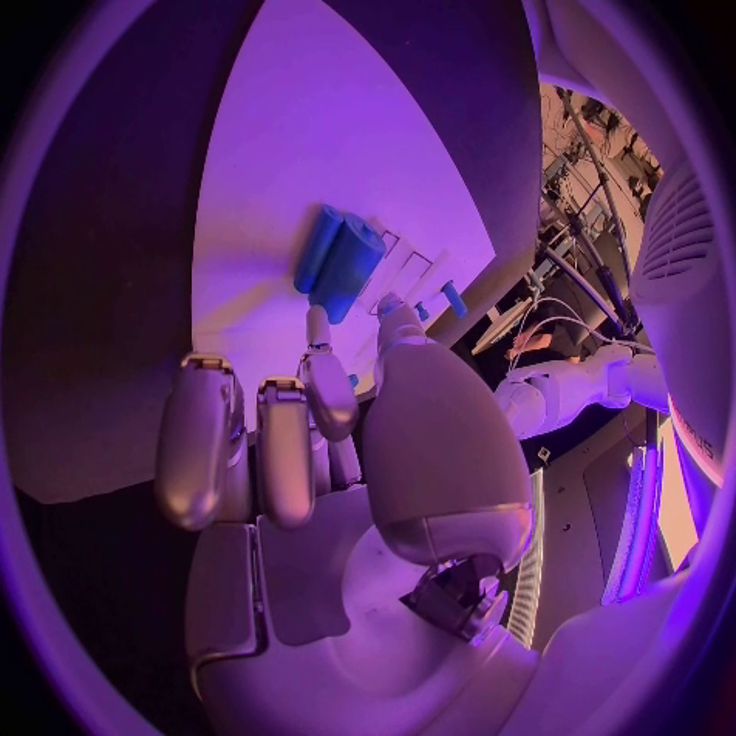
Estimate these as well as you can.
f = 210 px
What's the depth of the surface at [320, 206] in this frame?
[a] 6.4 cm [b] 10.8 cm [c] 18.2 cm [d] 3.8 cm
[b] 10.8 cm
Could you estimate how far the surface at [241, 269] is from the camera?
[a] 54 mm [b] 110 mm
[b] 110 mm
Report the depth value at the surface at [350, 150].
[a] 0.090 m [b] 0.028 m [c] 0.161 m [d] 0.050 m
[a] 0.090 m
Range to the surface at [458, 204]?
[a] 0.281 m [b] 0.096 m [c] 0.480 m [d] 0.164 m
[d] 0.164 m
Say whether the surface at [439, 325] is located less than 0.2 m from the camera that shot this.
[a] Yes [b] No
[b] No
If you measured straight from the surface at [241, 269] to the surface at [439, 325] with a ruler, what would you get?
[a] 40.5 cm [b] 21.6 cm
[a] 40.5 cm
